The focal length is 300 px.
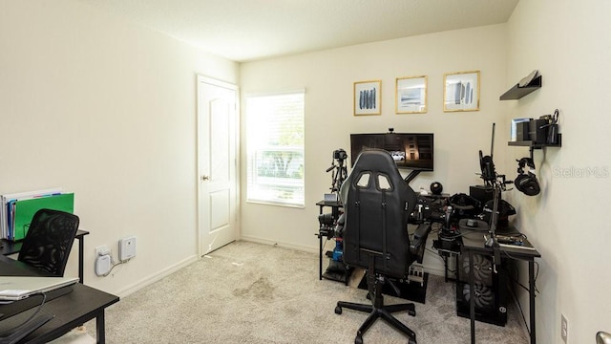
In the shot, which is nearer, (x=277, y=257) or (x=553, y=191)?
(x=553, y=191)

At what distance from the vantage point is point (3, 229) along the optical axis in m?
2.00

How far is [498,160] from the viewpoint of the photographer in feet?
9.78

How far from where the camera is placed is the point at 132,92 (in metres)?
2.91

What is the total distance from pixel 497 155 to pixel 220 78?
3370 millimetres

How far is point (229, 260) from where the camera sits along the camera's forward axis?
368cm

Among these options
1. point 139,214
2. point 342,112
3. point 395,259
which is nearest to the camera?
point 395,259

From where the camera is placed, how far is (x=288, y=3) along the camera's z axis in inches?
100

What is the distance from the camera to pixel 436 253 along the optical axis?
3289mm

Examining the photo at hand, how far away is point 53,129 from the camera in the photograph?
7.63 ft

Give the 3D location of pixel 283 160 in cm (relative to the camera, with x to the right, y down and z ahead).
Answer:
(-31, -17, 417)

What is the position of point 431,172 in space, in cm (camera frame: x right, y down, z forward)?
(137, 1, 325)

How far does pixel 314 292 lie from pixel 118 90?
8.63 feet

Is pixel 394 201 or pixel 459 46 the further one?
pixel 459 46

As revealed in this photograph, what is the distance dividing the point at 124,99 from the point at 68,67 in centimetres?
50

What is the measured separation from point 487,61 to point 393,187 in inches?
79.1

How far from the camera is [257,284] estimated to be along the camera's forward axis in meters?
3.05

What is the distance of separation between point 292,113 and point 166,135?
1.59 m

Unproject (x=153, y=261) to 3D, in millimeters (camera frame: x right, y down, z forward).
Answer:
(-1598, 937, 3162)

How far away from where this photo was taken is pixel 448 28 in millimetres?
3059

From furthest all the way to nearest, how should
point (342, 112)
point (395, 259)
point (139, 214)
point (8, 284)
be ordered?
point (342, 112) > point (139, 214) > point (395, 259) > point (8, 284)

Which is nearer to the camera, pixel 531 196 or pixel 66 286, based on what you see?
pixel 66 286

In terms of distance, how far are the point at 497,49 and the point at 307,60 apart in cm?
208
